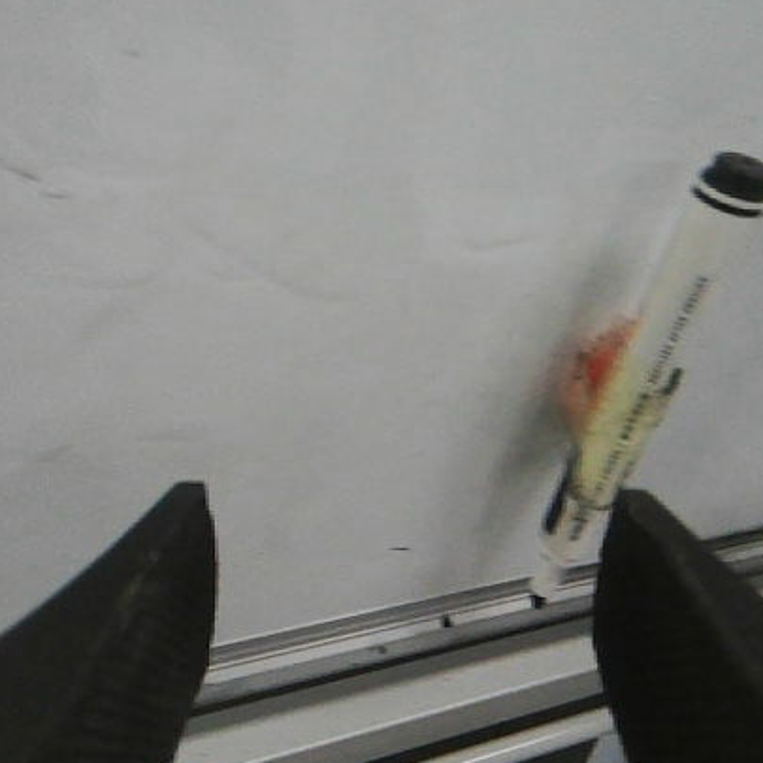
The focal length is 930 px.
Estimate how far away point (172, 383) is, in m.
0.189
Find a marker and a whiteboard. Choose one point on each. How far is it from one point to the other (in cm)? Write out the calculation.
Marker: at (730, 193), depth: about 19.1 cm
Whiteboard: at (245, 183), depth: about 17.1 cm
Gap across the image: about 9.6 cm
Depth gap = 19.1 - 17.1 = 2.0 cm
Distance = sqrt(gap across the image^2 + depth gap^2) = sqrt(9.6^2 + 2.0^2) = 9.8 cm
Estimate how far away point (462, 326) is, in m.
0.211
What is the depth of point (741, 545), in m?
0.320
